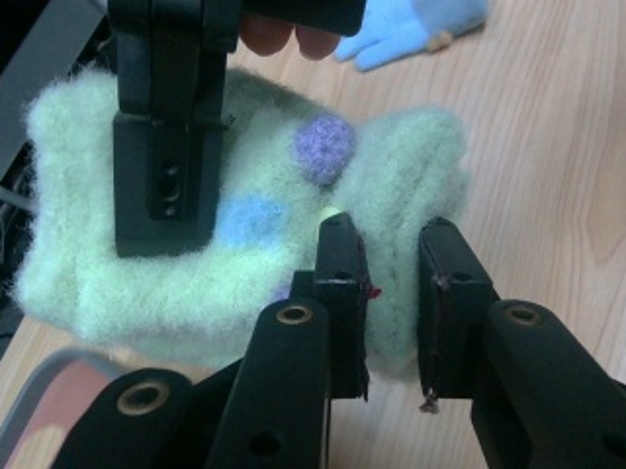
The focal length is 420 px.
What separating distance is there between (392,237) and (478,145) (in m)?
0.201

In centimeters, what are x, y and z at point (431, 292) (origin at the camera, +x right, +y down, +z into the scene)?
(2.2, 1.1, 7.7)

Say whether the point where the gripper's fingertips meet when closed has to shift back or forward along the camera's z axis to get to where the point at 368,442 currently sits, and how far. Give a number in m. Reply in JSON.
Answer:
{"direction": "forward", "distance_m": 0.120}

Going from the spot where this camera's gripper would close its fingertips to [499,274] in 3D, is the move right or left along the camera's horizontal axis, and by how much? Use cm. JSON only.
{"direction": "right", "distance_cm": 8.6}

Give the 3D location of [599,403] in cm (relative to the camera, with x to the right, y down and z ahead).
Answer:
(3.6, 2.1, 5.0)

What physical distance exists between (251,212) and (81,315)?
4.7 centimetres

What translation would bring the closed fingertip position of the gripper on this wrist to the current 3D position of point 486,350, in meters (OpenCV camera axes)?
(0.011, 0.013, -0.042)

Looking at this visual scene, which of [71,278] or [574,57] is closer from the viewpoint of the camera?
[71,278]

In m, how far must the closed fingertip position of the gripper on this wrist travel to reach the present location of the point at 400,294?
0.021

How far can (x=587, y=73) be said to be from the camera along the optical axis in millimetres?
245

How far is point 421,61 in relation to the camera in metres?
0.312

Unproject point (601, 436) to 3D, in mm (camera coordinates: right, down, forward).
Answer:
(33, 23, 45)

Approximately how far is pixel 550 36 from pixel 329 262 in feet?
0.911

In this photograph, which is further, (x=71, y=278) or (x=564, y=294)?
(x=564, y=294)

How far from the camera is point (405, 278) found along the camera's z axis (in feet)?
0.303

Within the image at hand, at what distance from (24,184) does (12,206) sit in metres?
0.159

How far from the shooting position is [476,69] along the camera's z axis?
28.6 cm

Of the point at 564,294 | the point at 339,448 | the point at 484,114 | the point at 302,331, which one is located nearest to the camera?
the point at 302,331

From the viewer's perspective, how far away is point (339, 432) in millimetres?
242

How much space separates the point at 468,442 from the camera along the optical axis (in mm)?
207

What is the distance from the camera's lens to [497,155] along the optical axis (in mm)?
255

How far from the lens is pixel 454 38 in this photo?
30.5 centimetres

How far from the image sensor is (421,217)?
0.096 metres

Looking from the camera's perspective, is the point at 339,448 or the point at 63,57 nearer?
the point at 339,448

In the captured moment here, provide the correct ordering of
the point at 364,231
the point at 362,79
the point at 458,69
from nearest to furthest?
the point at 364,231, the point at 458,69, the point at 362,79

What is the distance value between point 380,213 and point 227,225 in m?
0.037

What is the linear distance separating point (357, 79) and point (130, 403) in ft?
1.056
